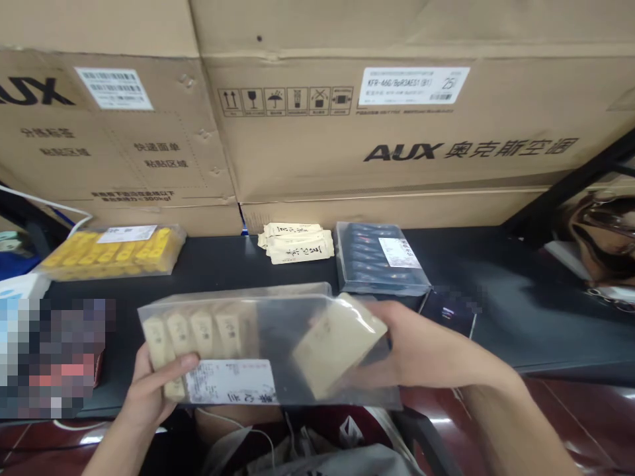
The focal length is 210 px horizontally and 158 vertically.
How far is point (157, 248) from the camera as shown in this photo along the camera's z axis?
382mm

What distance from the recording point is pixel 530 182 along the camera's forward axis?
0.53 metres

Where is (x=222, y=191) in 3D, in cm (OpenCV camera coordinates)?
(-18.6, -12.1, 39.1)

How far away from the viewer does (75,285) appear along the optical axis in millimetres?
366

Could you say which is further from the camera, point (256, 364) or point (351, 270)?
point (351, 270)

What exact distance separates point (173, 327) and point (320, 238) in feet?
1.04

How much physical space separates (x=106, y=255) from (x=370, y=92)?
1.878ft

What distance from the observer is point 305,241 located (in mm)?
444

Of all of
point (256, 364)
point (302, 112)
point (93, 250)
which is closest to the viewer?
point (256, 364)

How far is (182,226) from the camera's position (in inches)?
18.07

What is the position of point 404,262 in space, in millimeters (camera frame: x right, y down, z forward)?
(162, 61, 419)

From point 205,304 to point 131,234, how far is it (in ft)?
1.15

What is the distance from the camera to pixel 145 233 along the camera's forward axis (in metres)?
0.41

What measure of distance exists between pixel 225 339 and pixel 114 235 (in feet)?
1.35

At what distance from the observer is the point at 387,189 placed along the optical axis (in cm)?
45.9

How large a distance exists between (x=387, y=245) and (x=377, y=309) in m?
0.28

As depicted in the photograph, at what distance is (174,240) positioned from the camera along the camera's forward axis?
1.379 ft

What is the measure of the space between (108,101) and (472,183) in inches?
25.66

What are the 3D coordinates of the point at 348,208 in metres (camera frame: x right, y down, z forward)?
(0.070, -0.090, 0.501)

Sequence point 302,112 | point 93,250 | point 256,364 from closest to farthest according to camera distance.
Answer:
point 256,364 → point 302,112 → point 93,250

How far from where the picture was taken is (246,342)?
23.3 centimetres

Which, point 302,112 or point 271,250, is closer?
point 302,112
